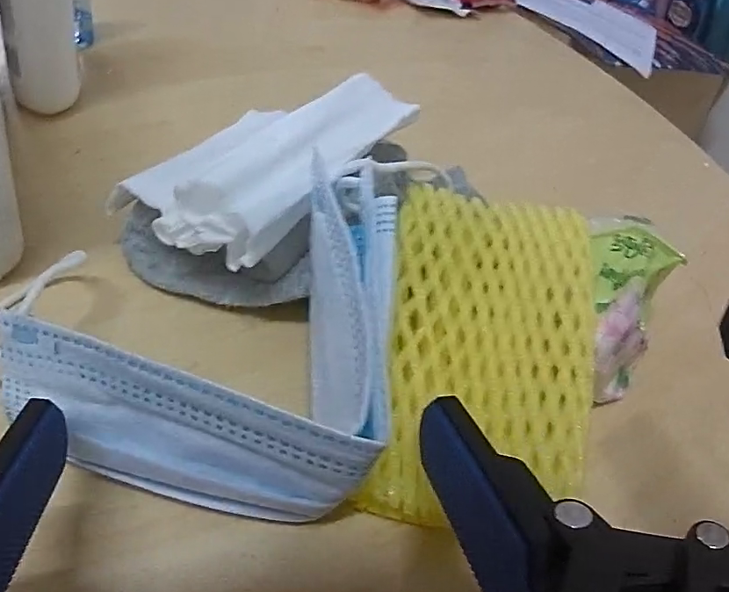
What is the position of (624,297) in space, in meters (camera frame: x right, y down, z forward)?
(0.089, 0.002, 0.168)

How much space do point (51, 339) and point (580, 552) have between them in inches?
4.35

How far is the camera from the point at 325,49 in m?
0.33

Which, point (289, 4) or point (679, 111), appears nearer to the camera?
point (289, 4)

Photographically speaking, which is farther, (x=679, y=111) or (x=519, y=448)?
(x=679, y=111)

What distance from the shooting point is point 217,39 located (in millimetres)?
312

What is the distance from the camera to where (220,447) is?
0.361ft

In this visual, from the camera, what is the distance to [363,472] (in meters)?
0.11

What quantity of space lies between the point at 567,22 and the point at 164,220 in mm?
561

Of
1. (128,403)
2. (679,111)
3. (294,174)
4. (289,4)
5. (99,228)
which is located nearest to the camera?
(128,403)

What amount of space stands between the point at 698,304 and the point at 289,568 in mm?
225

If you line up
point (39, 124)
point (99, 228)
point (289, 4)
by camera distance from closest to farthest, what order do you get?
point (99, 228) < point (39, 124) < point (289, 4)

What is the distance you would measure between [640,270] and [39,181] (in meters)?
0.23

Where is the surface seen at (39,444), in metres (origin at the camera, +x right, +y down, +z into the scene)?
(-0.060, 0.030, 0.087)

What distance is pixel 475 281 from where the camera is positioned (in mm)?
165

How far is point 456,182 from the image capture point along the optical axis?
21.9 cm

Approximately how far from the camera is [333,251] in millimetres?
131

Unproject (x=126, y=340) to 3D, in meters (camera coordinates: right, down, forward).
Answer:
(-0.072, 0.014, 0.153)

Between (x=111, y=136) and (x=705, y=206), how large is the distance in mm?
360

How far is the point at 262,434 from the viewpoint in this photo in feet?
0.34

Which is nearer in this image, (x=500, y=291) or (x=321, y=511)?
(x=321, y=511)

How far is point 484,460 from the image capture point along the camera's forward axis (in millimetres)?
93

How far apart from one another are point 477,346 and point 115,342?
4.24 inches
